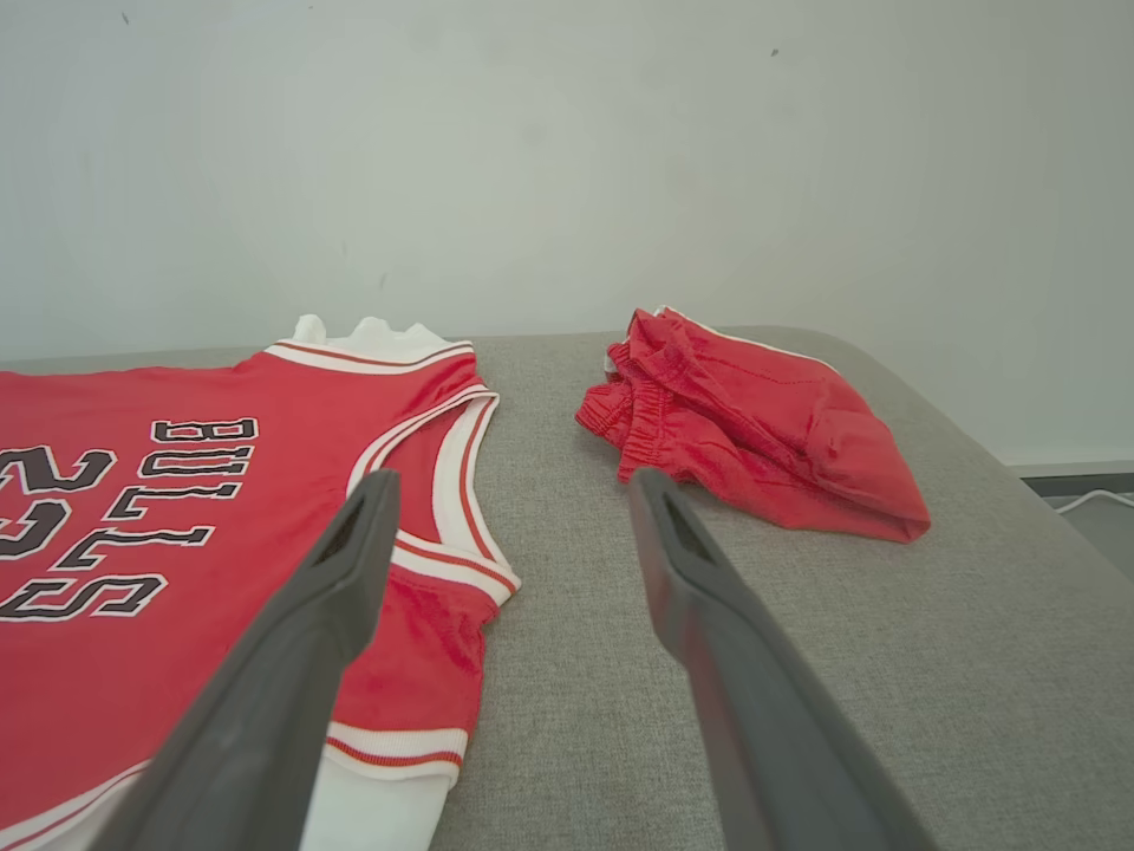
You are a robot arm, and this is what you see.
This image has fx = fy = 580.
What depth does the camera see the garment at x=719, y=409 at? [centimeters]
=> Somewhere near 29.1 centimeters.
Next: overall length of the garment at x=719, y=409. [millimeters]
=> I make the garment at x=719, y=409 about 162 millimeters.
